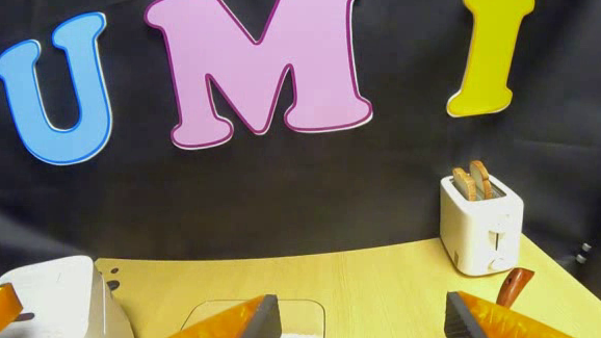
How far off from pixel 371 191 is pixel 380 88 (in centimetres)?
23.9

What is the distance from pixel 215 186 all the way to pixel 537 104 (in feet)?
2.277

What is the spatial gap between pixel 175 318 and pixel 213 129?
0.420 meters

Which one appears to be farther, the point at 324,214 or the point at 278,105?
the point at 324,214

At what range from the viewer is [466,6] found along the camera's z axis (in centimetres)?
46.9

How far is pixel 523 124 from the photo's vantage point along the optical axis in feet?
1.953

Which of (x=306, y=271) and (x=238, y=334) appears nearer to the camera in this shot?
(x=238, y=334)

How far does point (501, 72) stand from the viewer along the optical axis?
0.538m

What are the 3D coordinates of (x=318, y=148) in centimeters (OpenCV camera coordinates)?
(3.3, -4.3, 60.7)

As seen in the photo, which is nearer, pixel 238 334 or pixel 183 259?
pixel 238 334

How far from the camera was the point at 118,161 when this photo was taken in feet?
2.010

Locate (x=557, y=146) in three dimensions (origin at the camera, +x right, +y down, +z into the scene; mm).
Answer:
(565, -54, 582)

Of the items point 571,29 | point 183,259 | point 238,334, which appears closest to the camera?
point 238,334

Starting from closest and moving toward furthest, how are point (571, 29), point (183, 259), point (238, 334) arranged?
point (238, 334), point (571, 29), point (183, 259)

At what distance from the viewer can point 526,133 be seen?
60.1 cm

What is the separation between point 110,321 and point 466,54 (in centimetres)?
77.8

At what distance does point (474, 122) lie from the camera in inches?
23.40

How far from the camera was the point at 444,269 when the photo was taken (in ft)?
1.990

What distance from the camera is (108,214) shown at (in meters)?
0.686

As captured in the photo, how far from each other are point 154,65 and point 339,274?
0.579 metres

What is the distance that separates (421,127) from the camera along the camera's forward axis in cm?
59.6

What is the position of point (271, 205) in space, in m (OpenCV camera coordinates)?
(-0.059, 0.083, 0.675)

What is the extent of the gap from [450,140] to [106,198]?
2.456 ft
